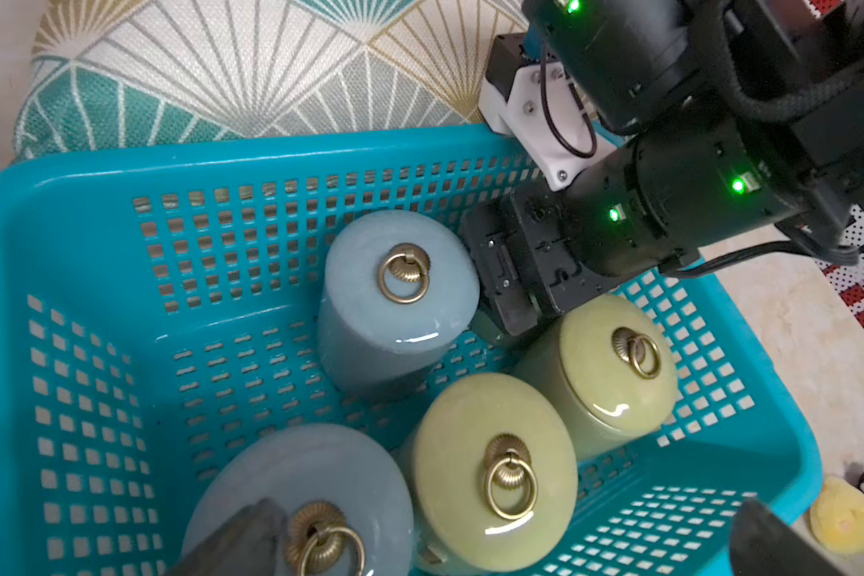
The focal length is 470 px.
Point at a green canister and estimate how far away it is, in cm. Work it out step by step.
Position in the image: (485, 457)
Opposite edges: (409, 487), (574, 458)
Span in pixels = sqrt((574 - 409)^2 + (487 - 458)^2) = 168 px
Physical span: about 7.9 cm
Distance = focal length * physical span / span in pixels = 470 * 7.9 / 168 = 22.1 cm
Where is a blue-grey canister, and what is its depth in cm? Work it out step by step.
Position in the image: (400, 278)
Opposite edges: (322, 298), (472, 315)
Span in pixels = sqrt((472 - 322)^2 + (315 - 298)^2) = 151 px
Physical span: about 7.5 cm
Distance = focal length * physical span / span in pixels = 470 * 7.5 / 151 = 23.3 cm
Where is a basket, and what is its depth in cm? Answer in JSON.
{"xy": [127, 354], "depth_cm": 24.4}
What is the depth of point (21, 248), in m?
0.181
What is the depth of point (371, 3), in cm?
25.5
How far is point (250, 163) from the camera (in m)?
0.226
